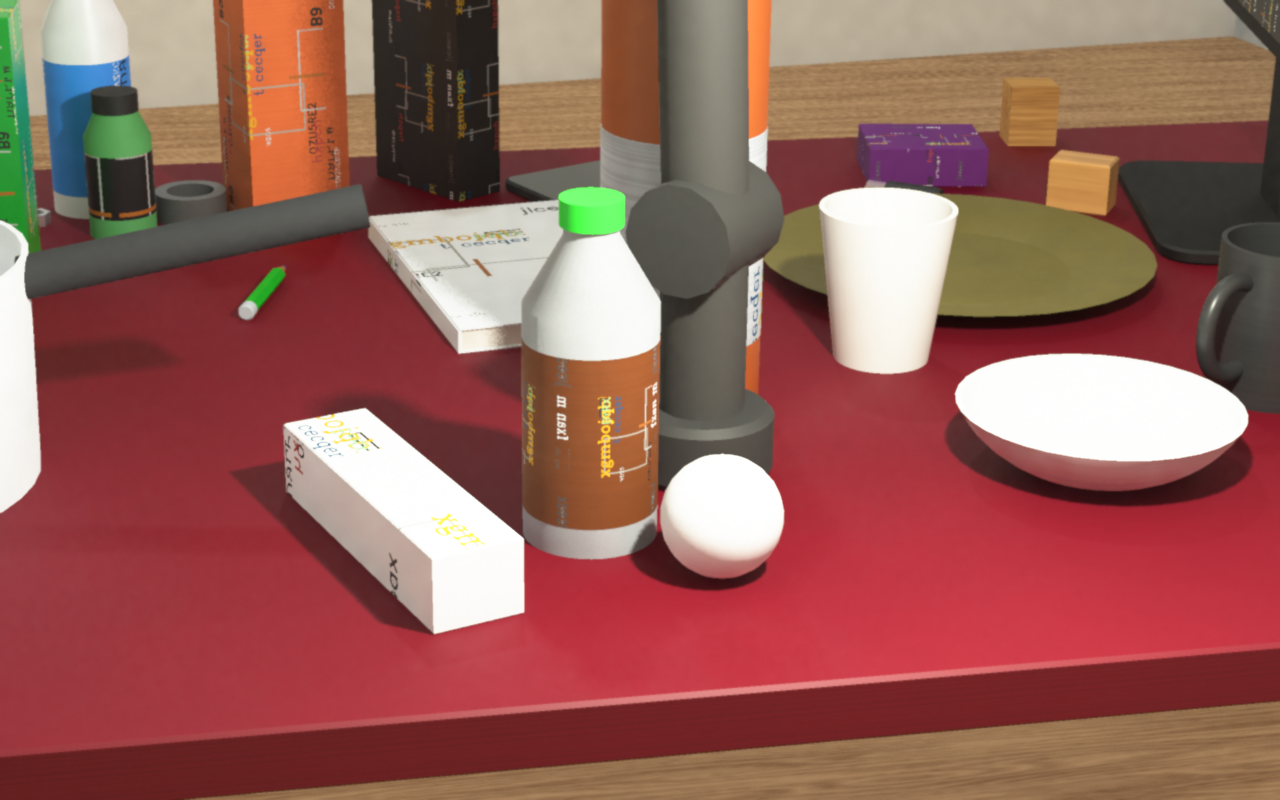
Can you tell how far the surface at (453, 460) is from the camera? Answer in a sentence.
Relative to the camera, the surface at (453, 460) sits at a depth of 1.19 metres.
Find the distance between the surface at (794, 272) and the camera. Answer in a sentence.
The distance from the camera to the surface at (794, 272) comes out to 1.44 metres.
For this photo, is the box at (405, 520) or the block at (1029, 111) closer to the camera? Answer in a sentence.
Of the two, the box at (405, 520) and the block at (1029, 111), the one nearest the camera is the box.
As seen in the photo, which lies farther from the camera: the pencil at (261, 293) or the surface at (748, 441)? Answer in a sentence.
In terms of distance to the camera, between the pencil at (261, 293) and the surface at (748, 441) the larger belongs to the pencil at (261, 293).
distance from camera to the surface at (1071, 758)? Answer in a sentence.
Along the camera's viewing axis, the surface at (1071, 758) is 2.38 metres out.
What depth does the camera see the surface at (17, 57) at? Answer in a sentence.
The z-distance from the camera to the surface at (17, 57) is 1.42 metres.
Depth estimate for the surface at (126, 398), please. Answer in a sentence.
From the viewpoint of this photo, the surface at (126, 398) is 1.27 metres away.
